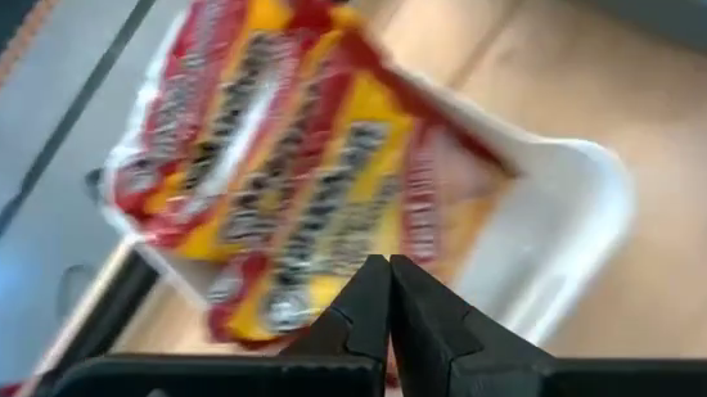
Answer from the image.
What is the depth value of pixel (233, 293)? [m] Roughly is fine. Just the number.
0.15
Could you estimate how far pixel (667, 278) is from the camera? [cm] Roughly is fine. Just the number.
19
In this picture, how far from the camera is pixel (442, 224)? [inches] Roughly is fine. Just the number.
7
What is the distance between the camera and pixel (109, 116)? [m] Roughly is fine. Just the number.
1.48
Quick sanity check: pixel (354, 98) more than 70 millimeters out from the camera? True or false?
True.
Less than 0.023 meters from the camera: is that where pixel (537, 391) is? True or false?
False.
